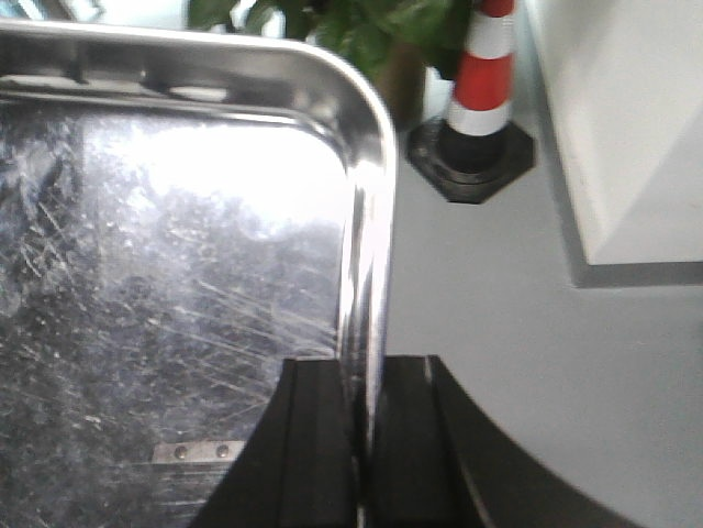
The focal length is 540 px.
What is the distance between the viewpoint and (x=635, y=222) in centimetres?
117.6

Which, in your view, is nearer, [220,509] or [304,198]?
[220,509]

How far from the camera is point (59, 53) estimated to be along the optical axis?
0.17 metres

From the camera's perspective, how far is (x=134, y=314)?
0.15m

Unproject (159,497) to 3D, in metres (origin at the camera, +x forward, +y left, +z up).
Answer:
(0.150, 0.052, -0.069)

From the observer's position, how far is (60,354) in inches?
6.07

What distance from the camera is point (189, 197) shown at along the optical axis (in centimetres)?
15.5

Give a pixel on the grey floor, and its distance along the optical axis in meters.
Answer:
[494,331], 1.017 meters

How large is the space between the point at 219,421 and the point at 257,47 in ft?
0.35

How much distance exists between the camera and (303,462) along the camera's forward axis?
90mm

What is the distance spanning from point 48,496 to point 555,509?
14.1 cm

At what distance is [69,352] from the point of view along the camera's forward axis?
0.504 feet

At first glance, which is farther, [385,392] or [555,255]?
[555,255]

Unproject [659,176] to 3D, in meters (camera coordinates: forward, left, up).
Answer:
(1.076, -0.595, 0.133)

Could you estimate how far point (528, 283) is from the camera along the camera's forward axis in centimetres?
102.5

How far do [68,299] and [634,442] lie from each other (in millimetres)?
1059

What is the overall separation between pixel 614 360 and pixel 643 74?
1.867 feet

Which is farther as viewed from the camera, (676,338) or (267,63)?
(676,338)
